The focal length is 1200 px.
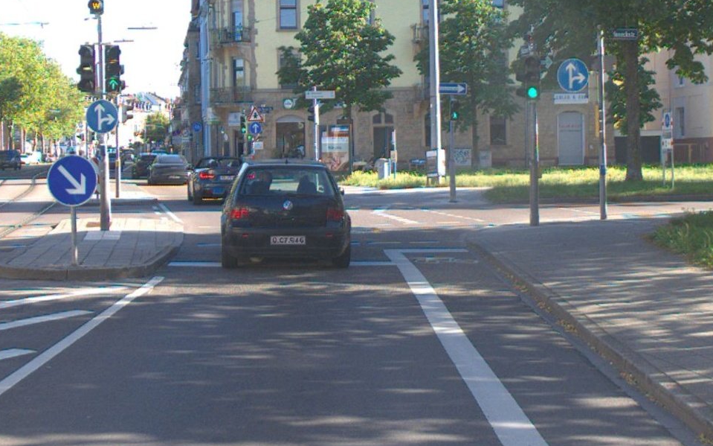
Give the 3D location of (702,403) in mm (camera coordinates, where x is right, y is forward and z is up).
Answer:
(2030, 7119, -1006)

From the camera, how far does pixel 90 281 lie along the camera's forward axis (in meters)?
14.1

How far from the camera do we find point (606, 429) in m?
6.89

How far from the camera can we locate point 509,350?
9.54 metres

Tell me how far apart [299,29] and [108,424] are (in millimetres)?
67877

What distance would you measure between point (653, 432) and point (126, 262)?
368 inches

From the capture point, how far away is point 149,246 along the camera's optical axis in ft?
57.9

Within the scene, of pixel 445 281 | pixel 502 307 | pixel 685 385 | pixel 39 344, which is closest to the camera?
pixel 685 385

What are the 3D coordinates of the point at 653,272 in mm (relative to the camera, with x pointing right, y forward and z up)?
(3325, 13472, -523)

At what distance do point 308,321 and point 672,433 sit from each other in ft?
15.5

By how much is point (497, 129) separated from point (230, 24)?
61.7 feet

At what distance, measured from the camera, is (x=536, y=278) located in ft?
44.7

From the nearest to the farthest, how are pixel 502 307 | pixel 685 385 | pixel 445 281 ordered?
pixel 685 385 < pixel 502 307 < pixel 445 281

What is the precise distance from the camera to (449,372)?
8.57m

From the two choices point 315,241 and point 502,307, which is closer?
point 502,307

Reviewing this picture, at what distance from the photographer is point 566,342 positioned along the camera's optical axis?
987cm

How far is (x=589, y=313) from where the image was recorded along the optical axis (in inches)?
428

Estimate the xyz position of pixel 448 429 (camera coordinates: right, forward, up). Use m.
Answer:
(0.52, 6.85, -1.10)

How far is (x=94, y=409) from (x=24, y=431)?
71 centimetres

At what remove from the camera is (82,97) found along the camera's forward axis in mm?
21708

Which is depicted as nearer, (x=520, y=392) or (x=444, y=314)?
(x=520, y=392)

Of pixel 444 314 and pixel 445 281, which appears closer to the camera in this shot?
pixel 444 314

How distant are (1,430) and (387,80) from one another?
54.7 meters
